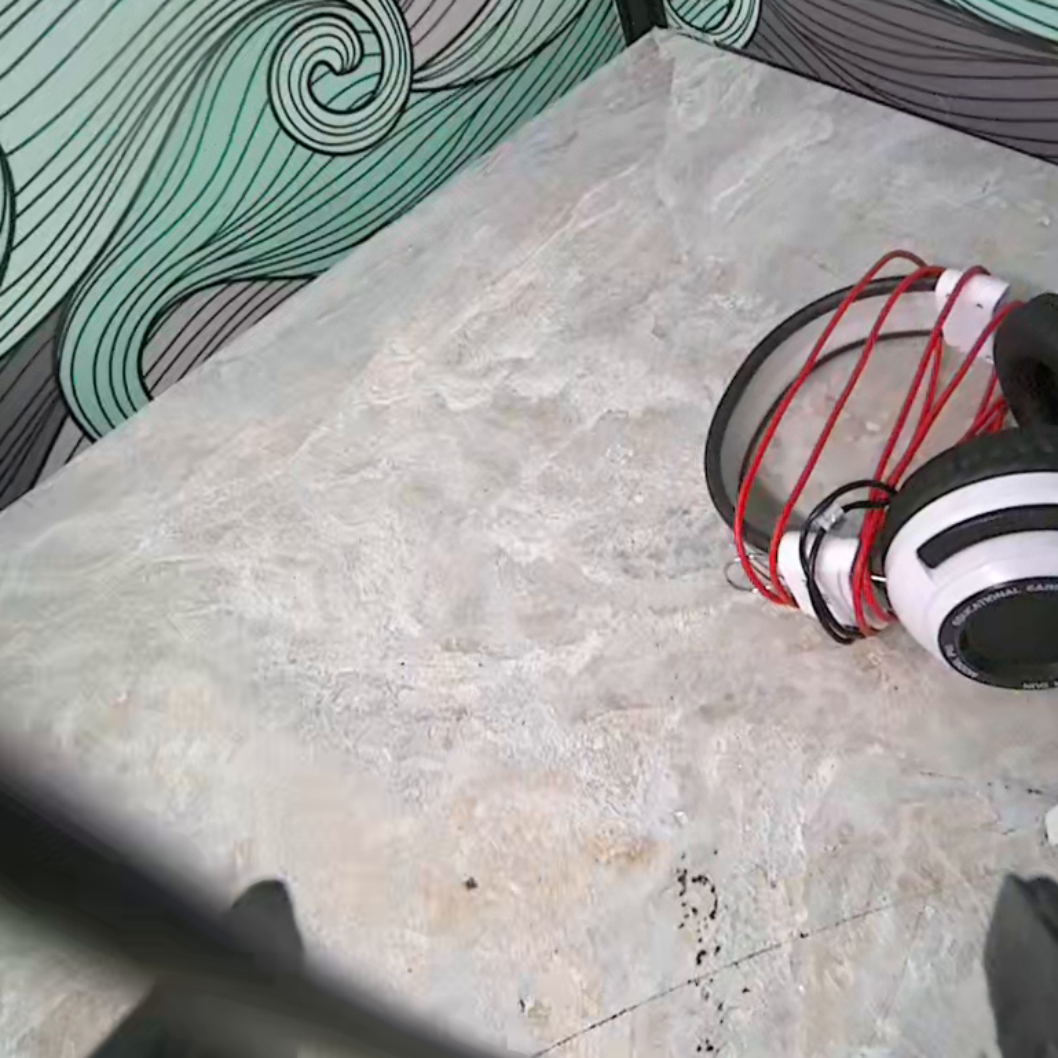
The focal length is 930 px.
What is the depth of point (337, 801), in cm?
41.1
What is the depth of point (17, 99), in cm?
55.2
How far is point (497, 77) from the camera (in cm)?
75.8
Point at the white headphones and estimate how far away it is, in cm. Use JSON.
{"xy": [1013, 552], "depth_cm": 31.3}
